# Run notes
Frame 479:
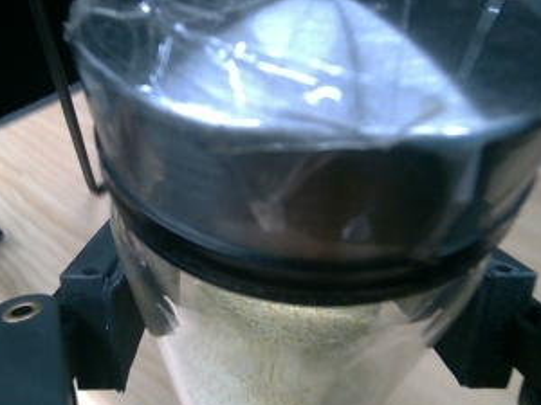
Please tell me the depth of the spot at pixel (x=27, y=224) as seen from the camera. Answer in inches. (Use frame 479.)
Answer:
11.8 inches
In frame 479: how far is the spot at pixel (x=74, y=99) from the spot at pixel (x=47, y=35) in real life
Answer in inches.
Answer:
8.7 inches
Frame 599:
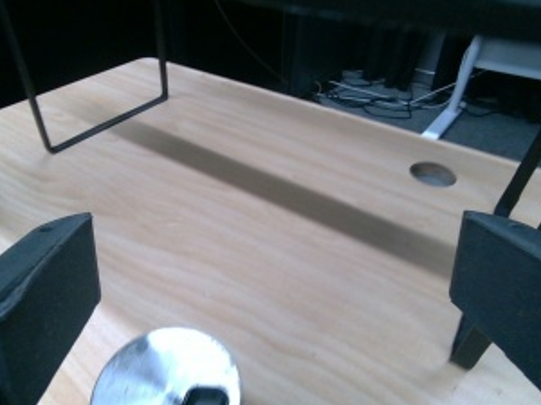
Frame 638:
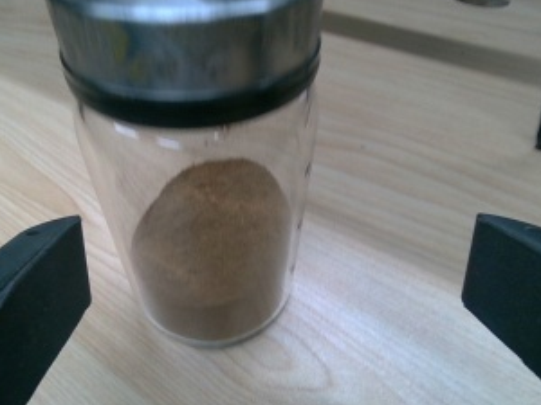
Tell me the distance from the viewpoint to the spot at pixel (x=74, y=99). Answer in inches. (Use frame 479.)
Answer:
17.2 inches
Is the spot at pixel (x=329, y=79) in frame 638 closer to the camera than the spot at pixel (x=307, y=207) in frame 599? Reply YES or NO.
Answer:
YES
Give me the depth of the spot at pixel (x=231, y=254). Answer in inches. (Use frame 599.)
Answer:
12.8 inches
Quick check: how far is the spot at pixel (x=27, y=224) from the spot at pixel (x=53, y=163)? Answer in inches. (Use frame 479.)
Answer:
3.1 inches
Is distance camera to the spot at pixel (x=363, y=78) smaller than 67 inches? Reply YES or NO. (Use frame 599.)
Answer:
NO
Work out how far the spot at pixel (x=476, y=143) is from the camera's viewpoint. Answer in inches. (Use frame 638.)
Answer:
8.2 inches
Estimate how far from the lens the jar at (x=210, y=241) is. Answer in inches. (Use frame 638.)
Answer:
3.7 inches
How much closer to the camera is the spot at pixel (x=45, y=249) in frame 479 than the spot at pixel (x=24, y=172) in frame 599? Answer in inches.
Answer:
4.5 inches
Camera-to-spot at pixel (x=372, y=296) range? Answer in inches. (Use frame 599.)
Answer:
11.8 inches
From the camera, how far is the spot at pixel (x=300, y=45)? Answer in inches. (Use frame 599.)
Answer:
65.1 inches
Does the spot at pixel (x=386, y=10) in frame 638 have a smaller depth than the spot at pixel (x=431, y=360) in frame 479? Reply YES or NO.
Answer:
NO
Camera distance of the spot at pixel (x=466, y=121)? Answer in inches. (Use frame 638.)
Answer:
8.8 inches
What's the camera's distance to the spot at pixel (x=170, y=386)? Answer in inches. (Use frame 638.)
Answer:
4.5 inches
